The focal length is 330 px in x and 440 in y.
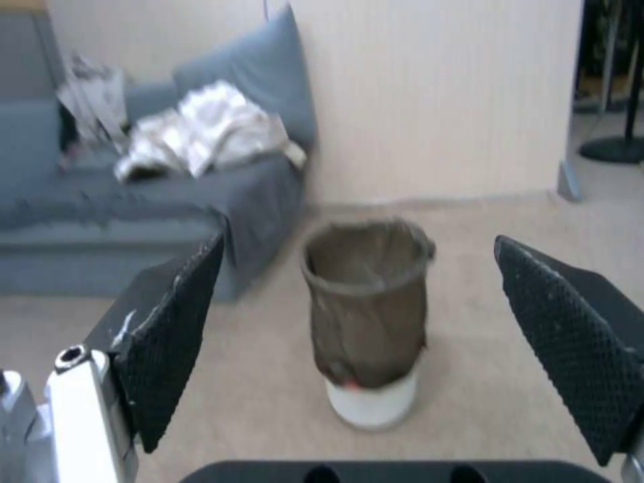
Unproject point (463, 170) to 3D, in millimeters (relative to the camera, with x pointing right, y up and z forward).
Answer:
(636, 258, 1503)

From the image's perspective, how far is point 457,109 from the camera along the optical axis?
1437mm

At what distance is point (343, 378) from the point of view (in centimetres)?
57.9

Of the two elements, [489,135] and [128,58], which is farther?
[128,58]

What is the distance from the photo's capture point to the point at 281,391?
0.735 m

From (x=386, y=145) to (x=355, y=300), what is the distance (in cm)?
112.7

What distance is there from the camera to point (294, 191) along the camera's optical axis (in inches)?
54.85

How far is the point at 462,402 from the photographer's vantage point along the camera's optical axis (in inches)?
25.70

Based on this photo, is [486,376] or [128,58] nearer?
[486,376]

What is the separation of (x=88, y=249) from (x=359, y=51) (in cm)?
121.9

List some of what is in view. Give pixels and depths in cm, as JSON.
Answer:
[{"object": "trash can", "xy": [368, 316], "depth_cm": 53.5}]

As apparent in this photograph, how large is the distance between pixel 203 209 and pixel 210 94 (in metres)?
0.441

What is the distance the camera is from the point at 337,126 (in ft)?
5.133

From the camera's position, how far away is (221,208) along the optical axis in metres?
0.934

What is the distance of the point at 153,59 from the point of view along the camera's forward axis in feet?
5.553

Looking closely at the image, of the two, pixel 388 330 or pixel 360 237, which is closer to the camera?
pixel 388 330

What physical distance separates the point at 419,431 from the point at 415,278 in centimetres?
23.2

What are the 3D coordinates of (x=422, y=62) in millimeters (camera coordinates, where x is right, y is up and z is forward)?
(424, 591, 1414)
